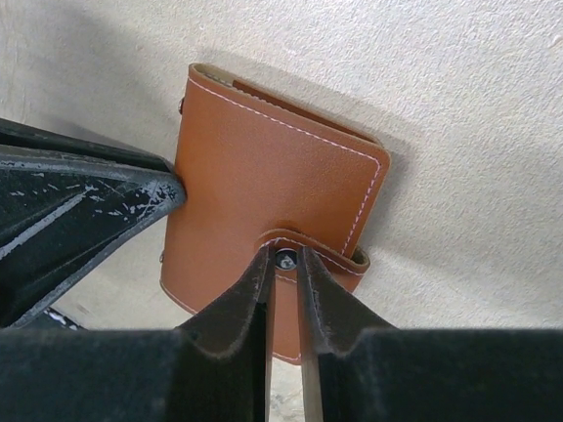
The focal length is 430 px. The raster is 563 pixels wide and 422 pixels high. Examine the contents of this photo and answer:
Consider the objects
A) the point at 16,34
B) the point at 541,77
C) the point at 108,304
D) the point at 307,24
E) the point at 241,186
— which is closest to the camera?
the point at 541,77

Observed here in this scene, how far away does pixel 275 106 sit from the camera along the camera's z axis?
0.459ft

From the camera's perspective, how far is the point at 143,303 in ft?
0.78

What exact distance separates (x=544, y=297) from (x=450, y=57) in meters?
0.09

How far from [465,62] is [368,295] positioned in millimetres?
93

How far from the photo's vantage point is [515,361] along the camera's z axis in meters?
0.03

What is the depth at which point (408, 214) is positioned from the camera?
147 mm

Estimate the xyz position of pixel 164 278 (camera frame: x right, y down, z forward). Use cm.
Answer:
(-5.3, 3.1, 19.4)

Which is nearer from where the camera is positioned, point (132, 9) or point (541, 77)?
point (541, 77)

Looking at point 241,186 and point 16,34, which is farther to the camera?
point 16,34

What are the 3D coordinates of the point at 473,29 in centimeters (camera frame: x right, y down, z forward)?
(5.3, -5.0, 11.6)

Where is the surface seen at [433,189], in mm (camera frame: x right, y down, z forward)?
(51, -7, 140)

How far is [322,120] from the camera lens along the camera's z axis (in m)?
0.15

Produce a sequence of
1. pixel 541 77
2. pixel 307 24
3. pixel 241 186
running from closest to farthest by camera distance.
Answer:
1. pixel 541 77
2. pixel 307 24
3. pixel 241 186

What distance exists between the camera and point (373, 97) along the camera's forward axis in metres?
0.14

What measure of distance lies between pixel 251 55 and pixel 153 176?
0.06 metres

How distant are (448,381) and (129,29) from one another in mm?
171

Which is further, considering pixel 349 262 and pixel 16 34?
pixel 16 34

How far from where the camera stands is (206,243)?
0.17m

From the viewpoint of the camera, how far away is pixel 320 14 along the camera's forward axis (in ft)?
0.43

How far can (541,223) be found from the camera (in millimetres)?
130

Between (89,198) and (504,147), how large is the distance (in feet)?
0.45

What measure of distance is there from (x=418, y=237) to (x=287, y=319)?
6.1 cm
